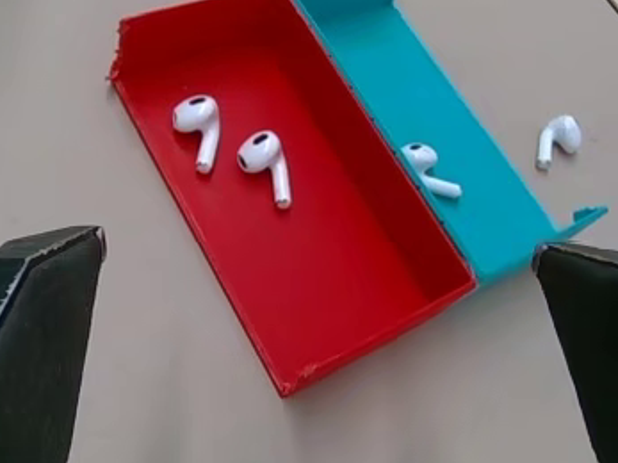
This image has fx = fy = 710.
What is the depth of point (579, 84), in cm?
35.6
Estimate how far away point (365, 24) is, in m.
0.336
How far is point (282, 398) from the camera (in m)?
0.239
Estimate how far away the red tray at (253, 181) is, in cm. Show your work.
True size: about 7.9 cm
Edge pixels: (186, 218), (369, 119)
Size in pixels = sqrt((369 - 186)^2 + (218 - 119)^2) = 208 px
Distance = focal length * true size / size in pixels = 710 * 7.9 / 208 = 27.0 cm
